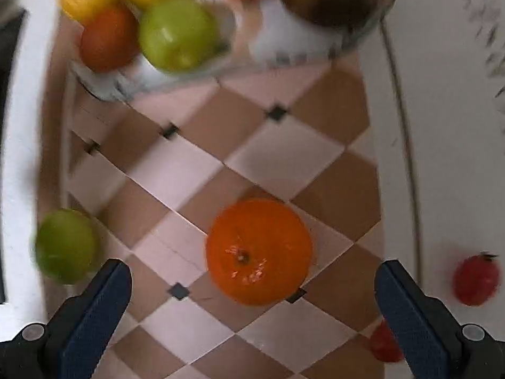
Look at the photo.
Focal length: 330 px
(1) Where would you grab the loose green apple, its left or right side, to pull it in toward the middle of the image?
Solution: right
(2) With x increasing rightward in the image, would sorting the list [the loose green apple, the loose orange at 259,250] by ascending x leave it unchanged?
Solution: yes
